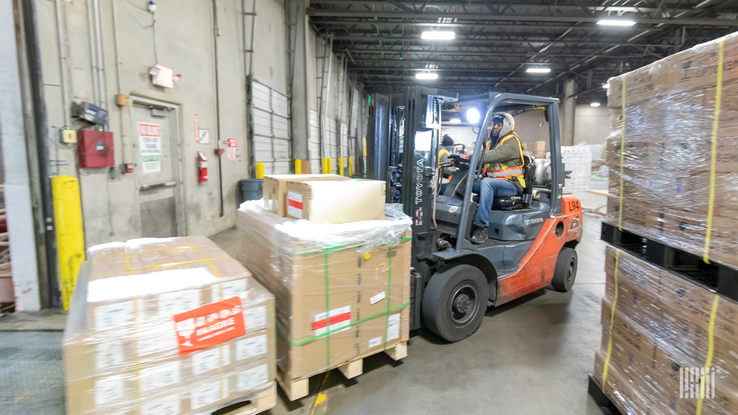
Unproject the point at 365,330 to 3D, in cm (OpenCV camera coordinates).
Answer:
(-3, 93, 277)

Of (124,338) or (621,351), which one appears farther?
(621,351)

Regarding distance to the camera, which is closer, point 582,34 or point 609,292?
point 609,292

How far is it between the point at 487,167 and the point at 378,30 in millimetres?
12783

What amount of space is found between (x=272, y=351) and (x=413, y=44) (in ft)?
57.6

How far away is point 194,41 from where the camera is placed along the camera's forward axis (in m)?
6.41

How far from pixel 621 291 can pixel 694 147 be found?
1031 mm

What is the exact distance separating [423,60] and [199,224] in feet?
52.9

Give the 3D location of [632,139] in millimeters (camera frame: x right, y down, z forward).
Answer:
(1627, -417, 2268)

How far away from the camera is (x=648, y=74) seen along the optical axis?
215cm

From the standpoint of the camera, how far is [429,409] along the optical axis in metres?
2.57

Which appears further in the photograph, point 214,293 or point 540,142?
point 540,142

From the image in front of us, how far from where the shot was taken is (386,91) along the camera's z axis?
31.7m

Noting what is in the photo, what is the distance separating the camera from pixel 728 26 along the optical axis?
41.4ft

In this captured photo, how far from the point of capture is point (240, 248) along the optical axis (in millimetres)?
3559

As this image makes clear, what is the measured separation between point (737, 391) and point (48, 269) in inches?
217

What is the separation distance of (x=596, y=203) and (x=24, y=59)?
46.6 ft

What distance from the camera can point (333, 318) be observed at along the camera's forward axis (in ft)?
8.43

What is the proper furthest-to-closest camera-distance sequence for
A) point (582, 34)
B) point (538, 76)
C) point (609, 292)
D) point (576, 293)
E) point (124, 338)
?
point (538, 76), point (582, 34), point (576, 293), point (609, 292), point (124, 338)

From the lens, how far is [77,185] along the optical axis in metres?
3.85

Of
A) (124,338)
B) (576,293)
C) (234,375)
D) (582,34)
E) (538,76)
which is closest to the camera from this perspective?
(124,338)

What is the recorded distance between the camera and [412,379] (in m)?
2.92

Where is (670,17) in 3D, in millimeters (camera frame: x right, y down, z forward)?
(9741, -6135, 11859)
